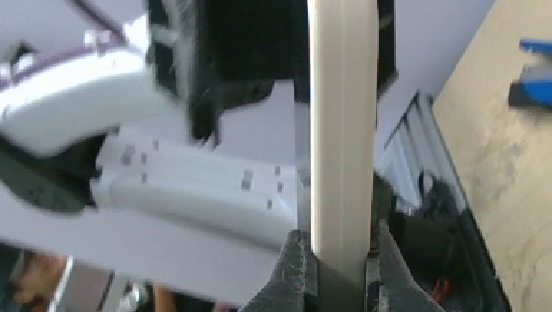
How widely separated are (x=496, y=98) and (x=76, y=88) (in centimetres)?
40.9

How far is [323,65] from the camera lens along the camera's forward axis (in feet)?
0.334

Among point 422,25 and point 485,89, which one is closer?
point 485,89

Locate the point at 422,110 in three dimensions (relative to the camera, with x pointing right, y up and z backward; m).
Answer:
(0.192, 0.059, -0.801)

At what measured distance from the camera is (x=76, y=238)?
1101 mm

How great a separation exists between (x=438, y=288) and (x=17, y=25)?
0.585 m

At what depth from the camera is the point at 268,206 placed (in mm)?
544

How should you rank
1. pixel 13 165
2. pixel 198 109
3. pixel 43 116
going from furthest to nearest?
pixel 13 165, pixel 43 116, pixel 198 109

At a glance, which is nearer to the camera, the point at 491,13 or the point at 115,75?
the point at 115,75

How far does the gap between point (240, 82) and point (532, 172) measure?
1.179 ft

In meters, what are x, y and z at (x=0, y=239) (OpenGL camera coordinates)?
(-0.523, -0.162, -1.256)

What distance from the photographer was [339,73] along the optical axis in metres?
0.102

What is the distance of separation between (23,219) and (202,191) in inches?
26.31

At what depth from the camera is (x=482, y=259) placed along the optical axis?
0.540 metres

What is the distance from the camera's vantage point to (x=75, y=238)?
1.101 m

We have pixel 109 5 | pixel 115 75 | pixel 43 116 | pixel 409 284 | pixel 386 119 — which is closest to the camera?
pixel 409 284

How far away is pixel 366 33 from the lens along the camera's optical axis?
0.328 ft

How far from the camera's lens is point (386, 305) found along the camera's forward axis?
0.307 feet

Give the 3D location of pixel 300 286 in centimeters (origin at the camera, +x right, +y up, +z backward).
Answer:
(0.4, -2.2, -10.3)

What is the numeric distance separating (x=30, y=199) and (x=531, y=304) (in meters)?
0.419

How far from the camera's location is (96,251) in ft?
3.655

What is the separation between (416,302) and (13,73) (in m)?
0.466

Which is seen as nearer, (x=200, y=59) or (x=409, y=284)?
(x=409, y=284)
